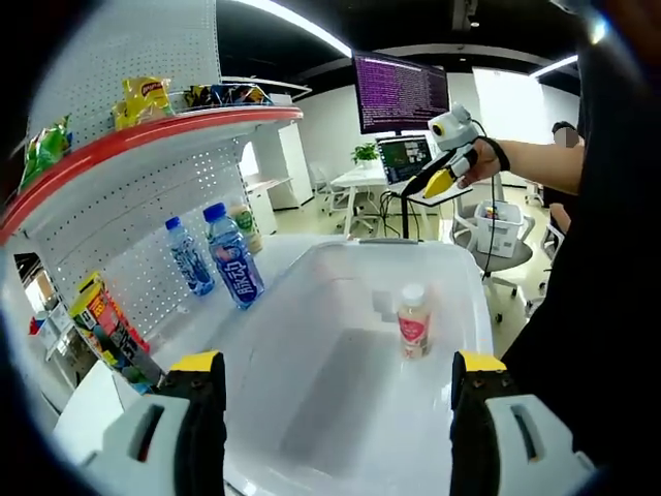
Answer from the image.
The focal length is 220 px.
For this image, is the camera closer to the spot at pixel (470, 346) or not, when compared with the spot at pixel (289, 199)?
Answer: yes
Estimate the camera's range to the spot at pixel (311, 81).
Answer: 382 centimetres
What's the camera-distance offset of the spot at pixel (354, 202) beyond the spot at pixel (234, 266)?
Answer: 220 centimetres
the spot at pixel (347, 153) vs the spot at pixel (277, 360), which is further away
Answer: the spot at pixel (347, 153)
Straight-line distance, the spot at pixel (277, 360) to the spot at pixel (289, 199)?
Answer: 430 centimetres
